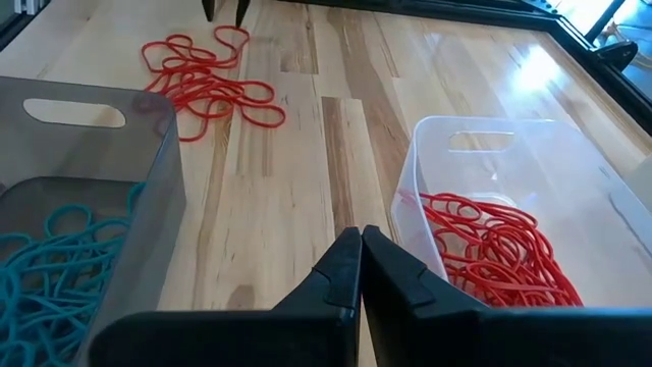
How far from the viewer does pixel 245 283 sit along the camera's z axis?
217 mm

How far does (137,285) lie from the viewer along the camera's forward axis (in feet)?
0.519

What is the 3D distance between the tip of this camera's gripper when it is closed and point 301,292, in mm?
49

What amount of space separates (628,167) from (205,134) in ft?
1.446

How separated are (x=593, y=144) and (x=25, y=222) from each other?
0.531 metres

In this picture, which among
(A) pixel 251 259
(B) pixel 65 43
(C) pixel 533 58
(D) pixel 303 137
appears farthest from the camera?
(C) pixel 533 58

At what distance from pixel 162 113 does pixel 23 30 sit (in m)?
0.286

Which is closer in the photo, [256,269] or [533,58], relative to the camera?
[256,269]

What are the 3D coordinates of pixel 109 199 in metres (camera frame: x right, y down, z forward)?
(-0.161, 0.011, 0.237)

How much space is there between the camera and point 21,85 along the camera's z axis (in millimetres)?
191

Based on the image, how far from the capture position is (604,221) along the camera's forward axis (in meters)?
0.303

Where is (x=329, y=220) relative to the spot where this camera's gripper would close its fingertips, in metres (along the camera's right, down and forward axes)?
(-0.013, 0.010, 0.149)

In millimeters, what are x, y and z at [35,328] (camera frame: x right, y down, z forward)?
(-146, 71, 162)

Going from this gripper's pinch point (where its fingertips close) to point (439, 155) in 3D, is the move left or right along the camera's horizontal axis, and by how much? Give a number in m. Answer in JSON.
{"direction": "right", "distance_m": 0.072}

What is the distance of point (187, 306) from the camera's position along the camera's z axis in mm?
203

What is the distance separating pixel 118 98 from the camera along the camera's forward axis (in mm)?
200

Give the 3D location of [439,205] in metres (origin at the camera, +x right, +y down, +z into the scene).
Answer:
(0.090, 0.018, 0.279)

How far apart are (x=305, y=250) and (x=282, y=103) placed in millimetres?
165

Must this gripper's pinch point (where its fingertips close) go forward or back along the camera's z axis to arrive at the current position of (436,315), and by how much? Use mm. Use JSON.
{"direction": "back", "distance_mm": 54}

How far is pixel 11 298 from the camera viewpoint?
162mm

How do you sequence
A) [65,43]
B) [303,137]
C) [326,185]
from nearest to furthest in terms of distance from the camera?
[326,185]
[303,137]
[65,43]

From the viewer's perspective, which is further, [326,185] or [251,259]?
[326,185]

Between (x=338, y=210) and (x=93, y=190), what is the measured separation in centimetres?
18.2

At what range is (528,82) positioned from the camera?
1.454 ft

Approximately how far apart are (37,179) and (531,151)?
440 millimetres

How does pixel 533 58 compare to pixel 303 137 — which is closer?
pixel 303 137

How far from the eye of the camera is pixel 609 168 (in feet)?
1.124
